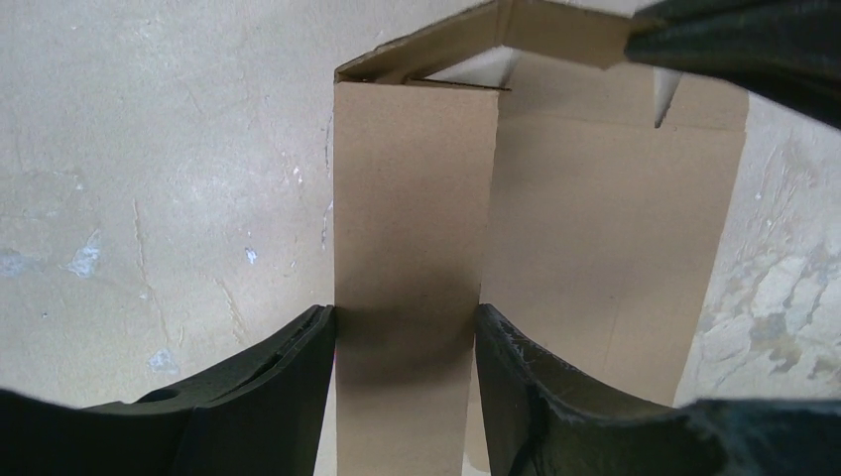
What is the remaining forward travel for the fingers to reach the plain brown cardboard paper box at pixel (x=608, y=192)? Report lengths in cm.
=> About 10.0 centimeters.
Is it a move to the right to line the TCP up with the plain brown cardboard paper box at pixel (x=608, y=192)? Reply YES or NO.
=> YES
